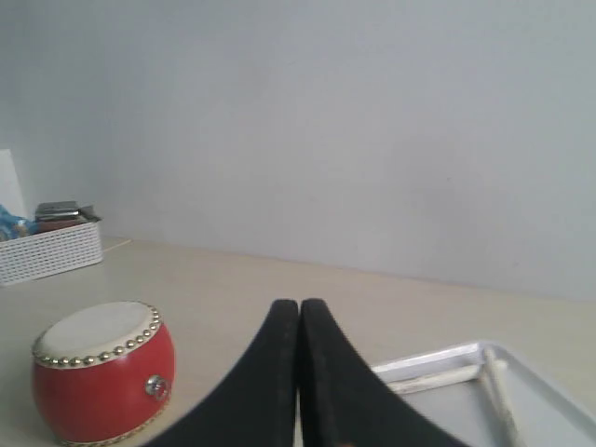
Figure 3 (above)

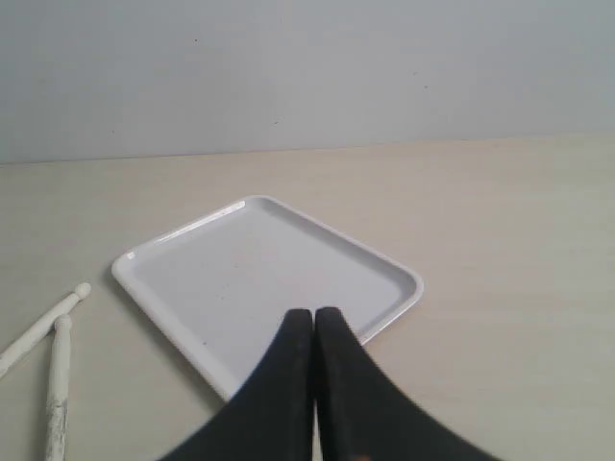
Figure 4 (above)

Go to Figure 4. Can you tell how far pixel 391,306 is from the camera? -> Roughly 0.404 m from the viewpoint.
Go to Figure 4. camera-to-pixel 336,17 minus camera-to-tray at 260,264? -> About 0.135 m.
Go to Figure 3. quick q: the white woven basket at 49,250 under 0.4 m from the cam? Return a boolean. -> false
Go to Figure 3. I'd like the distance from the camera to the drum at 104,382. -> It's about 0.434 m away.
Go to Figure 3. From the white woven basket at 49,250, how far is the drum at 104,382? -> Close to 0.581 m.
